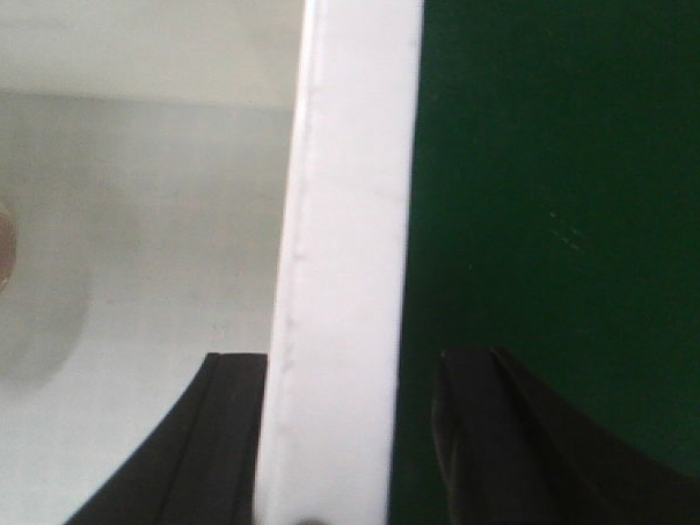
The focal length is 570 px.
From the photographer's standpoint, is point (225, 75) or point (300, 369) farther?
point (225, 75)

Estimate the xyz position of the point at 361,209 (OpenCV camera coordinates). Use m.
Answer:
(0.002, -0.009, 0.092)

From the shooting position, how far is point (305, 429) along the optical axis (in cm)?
8.1

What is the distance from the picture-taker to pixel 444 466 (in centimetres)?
10.9

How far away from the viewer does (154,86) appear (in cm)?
28.8

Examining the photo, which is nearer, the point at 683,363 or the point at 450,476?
the point at 450,476

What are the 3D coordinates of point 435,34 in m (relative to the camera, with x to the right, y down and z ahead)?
(0.066, -0.177, 0.439)

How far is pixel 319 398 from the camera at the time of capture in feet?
0.272

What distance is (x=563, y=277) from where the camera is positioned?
385 millimetres

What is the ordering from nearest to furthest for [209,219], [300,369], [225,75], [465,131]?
[300,369] → [225,75] → [209,219] → [465,131]

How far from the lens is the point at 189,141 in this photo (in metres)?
0.307

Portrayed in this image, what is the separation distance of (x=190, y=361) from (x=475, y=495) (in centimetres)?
23.2

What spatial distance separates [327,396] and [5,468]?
27.2 centimetres

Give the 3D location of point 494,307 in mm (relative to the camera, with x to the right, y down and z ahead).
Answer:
(97, 30, 385)

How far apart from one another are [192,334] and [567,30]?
35.2 centimetres

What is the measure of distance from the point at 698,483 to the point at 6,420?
1.006 ft

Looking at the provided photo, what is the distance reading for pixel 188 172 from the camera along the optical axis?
12.04 inches

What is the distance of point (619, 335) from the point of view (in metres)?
0.375

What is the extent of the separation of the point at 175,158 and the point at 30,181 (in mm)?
78

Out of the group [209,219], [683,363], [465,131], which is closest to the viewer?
[209,219]

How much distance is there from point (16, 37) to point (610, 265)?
358mm

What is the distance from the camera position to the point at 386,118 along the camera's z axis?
9.4 cm

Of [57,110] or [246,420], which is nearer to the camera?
[246,420]
